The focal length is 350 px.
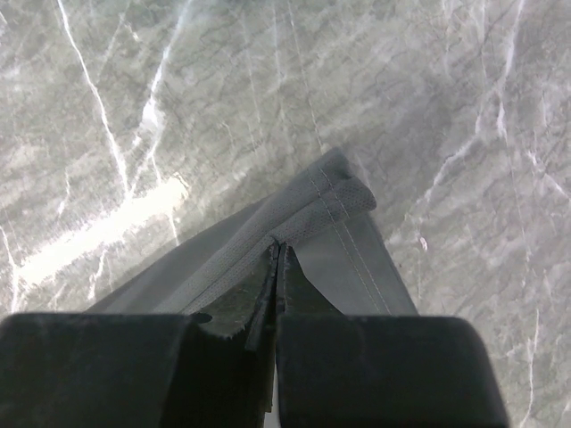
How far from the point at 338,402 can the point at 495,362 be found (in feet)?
0.899

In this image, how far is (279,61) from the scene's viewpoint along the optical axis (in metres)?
0.206

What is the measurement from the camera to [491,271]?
0.776 ft

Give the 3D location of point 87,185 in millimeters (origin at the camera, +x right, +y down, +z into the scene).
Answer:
(-121, -15, 206)

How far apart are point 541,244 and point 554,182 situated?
0.141 ft

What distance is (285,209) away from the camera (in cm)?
19.4

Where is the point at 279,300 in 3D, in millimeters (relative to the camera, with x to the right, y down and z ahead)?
(-3, 22, 89)

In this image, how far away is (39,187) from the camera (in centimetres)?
20.3

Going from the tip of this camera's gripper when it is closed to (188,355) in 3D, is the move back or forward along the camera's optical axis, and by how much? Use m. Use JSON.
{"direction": "back", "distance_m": 0.114}

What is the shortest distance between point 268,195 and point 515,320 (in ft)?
0.635

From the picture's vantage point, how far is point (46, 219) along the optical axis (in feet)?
0.676

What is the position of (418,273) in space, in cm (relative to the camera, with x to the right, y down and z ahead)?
(8.4, 4.1, 23.2)

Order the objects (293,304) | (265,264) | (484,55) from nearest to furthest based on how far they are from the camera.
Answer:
(293,304) → (265,264) → (484,55)

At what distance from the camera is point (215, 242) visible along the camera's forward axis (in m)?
0.213

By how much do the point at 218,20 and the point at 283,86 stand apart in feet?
0.172

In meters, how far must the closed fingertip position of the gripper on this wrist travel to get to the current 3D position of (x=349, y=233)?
0.085

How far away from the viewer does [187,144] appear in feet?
0.681

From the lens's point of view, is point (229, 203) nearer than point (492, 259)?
Yes

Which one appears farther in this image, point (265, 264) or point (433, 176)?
point (433, 176)

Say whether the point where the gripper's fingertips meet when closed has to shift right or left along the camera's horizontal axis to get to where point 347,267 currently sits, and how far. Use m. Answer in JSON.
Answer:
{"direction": "right", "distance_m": 0.041}

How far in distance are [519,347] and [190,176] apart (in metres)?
0.254

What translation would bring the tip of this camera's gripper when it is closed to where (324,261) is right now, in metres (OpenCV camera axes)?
(0.026, 0.013, 0.076)

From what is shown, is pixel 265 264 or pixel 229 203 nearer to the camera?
pixel 265 264

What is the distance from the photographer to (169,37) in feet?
0.652

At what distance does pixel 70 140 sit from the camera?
0.660ft

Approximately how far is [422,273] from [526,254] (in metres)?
0.075

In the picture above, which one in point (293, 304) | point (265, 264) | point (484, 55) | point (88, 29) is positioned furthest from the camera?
point (484, 55)
